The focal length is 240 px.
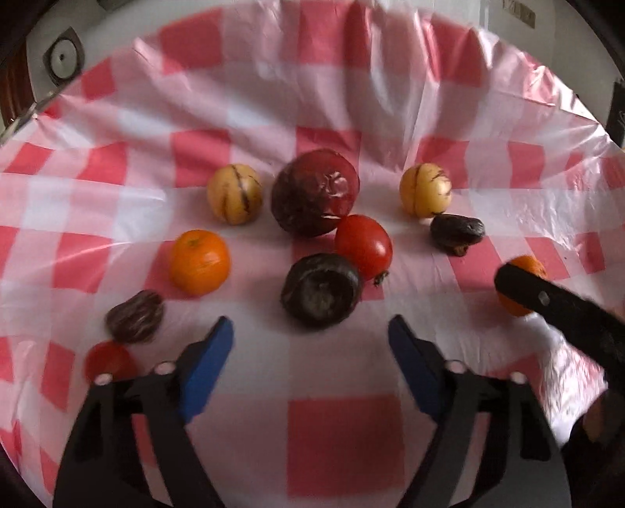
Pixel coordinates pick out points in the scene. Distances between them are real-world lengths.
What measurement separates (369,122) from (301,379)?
18.9 cm

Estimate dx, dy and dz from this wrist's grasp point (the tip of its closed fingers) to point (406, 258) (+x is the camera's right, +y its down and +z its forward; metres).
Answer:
(0.066, -0.034, 0.029)

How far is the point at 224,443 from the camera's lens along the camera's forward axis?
0.288 feet

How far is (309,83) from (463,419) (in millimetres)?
205

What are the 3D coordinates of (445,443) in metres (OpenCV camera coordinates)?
(0.033, 0.046, 0.039)

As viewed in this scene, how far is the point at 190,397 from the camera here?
0.203ft

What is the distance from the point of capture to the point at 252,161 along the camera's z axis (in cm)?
19.3

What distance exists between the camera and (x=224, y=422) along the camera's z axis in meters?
0.095

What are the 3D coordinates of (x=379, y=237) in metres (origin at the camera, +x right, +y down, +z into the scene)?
(0.039, -0.012, 0.134)

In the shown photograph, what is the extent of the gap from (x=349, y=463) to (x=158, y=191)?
0.827 feet

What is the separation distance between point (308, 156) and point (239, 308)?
10.7 centimetres

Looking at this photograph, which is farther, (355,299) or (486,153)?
(486,153)

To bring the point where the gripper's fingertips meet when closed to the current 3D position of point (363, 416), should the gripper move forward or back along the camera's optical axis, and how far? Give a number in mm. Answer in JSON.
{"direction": "back", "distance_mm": 33}

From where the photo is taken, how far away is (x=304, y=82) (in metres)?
0.143

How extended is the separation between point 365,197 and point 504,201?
157 mm

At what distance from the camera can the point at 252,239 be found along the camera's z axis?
172 millimetres

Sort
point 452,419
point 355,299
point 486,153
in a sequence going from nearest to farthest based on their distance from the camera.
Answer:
point 452,419
point 355,299
point 486,153

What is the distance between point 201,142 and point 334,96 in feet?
0.381

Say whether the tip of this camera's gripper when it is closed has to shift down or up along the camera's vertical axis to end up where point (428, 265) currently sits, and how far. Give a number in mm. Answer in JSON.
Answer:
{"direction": "up", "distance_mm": 29}

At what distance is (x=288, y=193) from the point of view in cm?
14.2

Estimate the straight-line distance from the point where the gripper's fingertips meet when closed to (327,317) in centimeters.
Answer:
1.5

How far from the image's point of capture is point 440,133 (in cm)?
17.5

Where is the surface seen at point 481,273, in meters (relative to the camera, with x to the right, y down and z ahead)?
(0.128, 0.012, 0.149)

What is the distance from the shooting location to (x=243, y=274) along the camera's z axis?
0.153m

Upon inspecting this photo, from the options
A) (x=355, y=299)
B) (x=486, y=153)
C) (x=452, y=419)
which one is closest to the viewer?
(x=452, y=419)

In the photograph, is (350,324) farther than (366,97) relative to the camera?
No

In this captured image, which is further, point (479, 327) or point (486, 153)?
point (486, 153)
